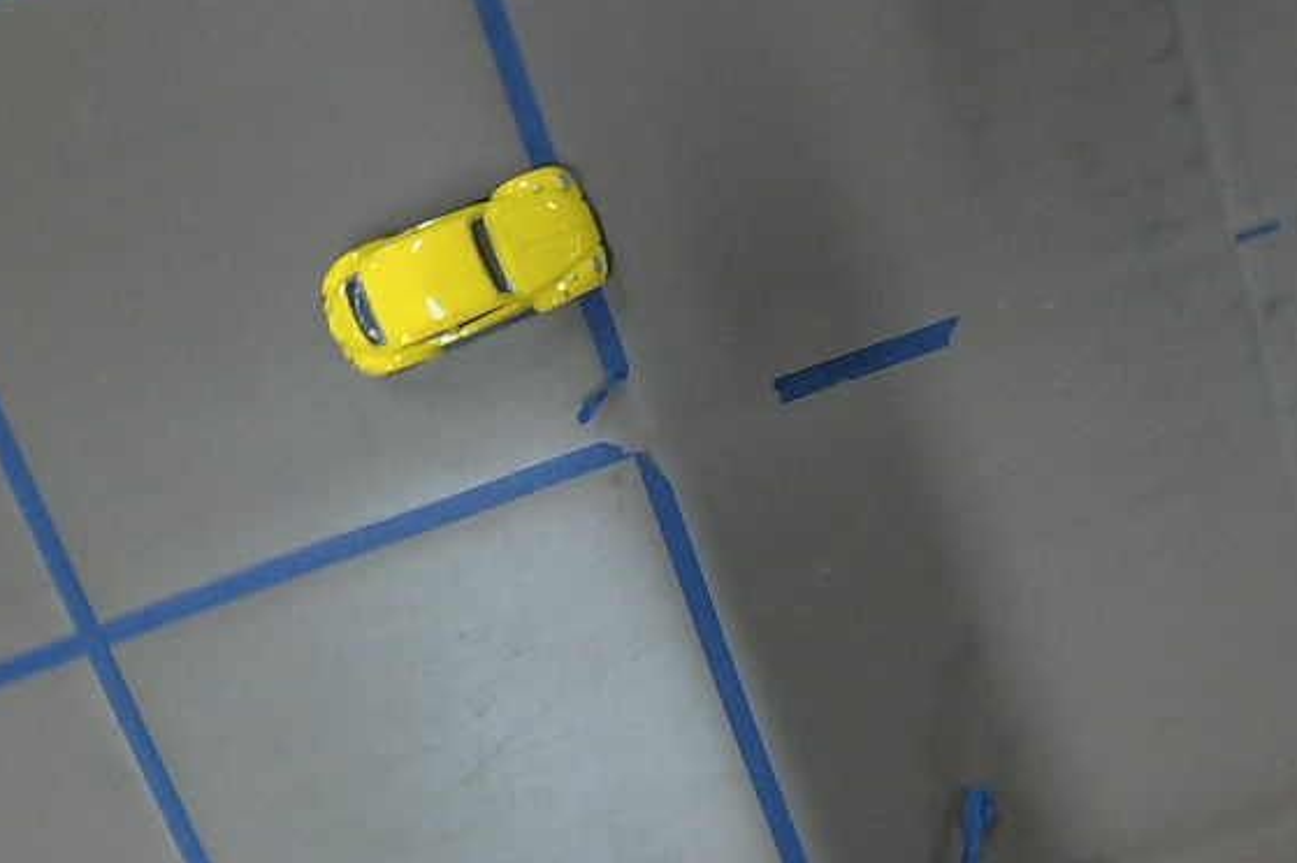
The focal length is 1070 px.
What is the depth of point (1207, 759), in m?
0.449
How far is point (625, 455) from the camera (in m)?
0.430
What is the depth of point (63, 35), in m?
0.404
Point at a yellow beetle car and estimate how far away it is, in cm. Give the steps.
Location: (513, 256)
Opposite edges: (331, 333), (592, 217)
Span in the image = √((592 - 331)² + (333 - 217)²) = 286 px
Real span ≈ 10.6 cm
Depth = focal length × real span / span in the image = 1070 × 10.6 / 286 = 39.7 cm
